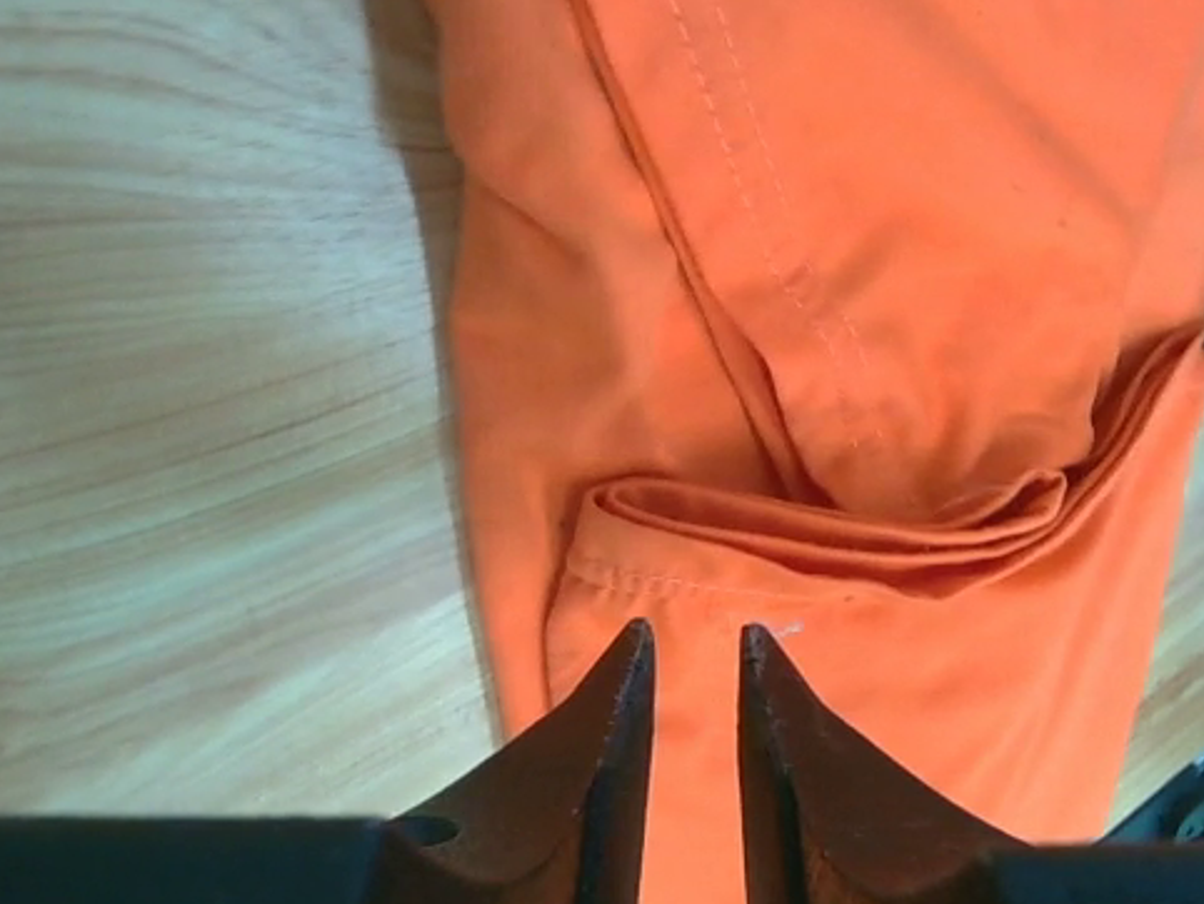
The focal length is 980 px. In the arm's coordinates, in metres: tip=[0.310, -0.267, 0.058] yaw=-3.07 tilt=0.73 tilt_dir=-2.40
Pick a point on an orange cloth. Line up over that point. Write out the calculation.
Orange cloth: at (848, 206)
Spot straight below the gripper: (579, 567)
Error right in the image ≈ 0.052 m
Error up in the image ≈ 0.060 m
Image right, in the arm's axes = (cos(yaw), sin(yaw)) = (cos(-3.07), sin(-3.07)) = (-0.997, -0.072)
Image up, in the arm's axes = (-sin(yaw), cos(yaw)) = (0.072, -0.997)
Move = error right × image right + error up × image up = 0.052 × (-0.997, -0.072) + 0.060 × (0.072, -0.997) = (-0.048, -0.064) m
Target = tip + move = (0.310, -0.267) + (-0.048, -0.064) = (0.262, -0.331) m
Length of the move = √((-0.048)² + (-0.064)²) = 0.080 m
Lined up before the move (within 0.02 m)? 0.080 ≥ 0.02, so no
